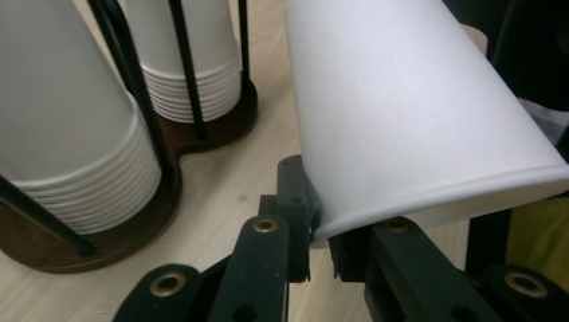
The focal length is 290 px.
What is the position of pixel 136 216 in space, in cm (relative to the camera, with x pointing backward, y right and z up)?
(-17.4, -8.9, -3.3)

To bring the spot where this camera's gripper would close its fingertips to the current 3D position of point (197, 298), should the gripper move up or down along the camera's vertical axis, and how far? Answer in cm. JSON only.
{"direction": "down", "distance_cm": 1.9}

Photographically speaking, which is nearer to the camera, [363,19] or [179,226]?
[363,19]

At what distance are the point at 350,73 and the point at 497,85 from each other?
0.131ft

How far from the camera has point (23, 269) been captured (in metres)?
0.162

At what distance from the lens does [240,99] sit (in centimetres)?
24.6

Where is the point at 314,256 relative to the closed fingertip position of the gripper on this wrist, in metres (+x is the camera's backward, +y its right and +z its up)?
(-0.070, 0.009, -0.053)

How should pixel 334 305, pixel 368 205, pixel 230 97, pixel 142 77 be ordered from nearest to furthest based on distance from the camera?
pixel 368 205, pixel 142 77, pixel 334 305, pixel 230 97

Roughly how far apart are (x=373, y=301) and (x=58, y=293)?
0.564 feet

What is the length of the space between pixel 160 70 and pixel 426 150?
0.176m

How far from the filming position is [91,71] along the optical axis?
0.396 feet

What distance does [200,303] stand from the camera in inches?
2.23

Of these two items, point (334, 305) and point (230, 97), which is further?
point (230, 97)

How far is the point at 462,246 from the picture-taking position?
0.197 meters

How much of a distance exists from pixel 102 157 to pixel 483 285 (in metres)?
0.151

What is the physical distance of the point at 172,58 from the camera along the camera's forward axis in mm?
182

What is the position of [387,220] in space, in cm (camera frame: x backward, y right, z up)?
(-7.4, 2.6, -1.5)

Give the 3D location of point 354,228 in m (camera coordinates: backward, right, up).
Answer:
(-0.078, 0.019, -0.018)

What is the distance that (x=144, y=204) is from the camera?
17.7cm

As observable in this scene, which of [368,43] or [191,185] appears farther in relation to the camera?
[191,185]

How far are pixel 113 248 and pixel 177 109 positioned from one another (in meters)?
0.102

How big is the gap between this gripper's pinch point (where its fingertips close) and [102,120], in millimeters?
97

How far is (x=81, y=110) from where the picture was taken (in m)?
0.120

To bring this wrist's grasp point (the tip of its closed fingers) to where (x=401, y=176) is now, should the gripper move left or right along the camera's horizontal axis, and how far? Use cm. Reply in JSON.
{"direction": "right", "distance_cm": 2.0}

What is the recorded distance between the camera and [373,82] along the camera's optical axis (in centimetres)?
8.3

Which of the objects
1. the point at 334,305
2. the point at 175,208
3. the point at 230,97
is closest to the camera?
the point at 334,305

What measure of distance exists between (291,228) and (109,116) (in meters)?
0.108
